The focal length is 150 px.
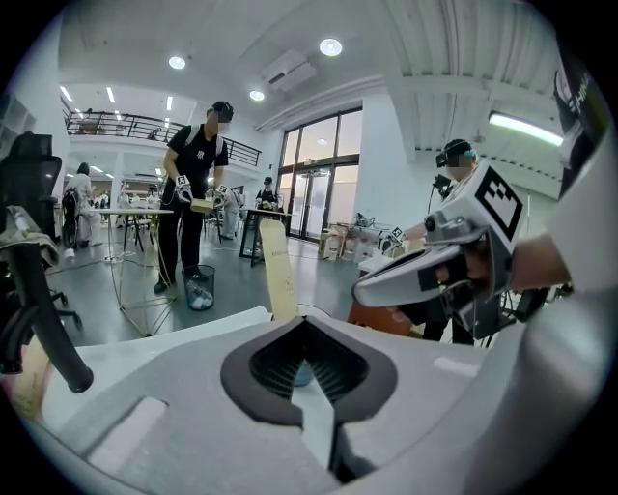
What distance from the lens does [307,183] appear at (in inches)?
185.98

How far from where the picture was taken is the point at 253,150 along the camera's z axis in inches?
218.39

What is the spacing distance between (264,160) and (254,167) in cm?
54.0

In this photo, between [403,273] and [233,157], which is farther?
[233,157]

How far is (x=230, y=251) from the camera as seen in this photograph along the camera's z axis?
235.3cm

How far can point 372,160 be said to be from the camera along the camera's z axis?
120.93 inches

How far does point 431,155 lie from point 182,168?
4.11 meters

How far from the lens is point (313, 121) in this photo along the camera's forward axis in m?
4.50

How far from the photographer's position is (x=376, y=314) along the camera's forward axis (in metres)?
0.81

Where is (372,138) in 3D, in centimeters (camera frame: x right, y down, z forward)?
(161.2, -267.4, 299.4)

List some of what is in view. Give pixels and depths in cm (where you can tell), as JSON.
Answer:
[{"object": "wooden board", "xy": [278, 270], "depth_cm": 17.0}, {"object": "cup", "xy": [301, 372]}]

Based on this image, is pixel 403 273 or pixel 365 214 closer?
pixel 403 273

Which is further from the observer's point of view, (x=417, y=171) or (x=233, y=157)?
(x=233, y=157)

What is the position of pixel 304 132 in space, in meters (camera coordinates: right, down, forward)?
(-0.118, -4.326, 4.784)

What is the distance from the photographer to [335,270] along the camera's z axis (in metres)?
2.35

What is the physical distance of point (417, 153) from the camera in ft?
7.97

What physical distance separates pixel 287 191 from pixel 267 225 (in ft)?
18.25

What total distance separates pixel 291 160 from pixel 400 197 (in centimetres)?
425.8
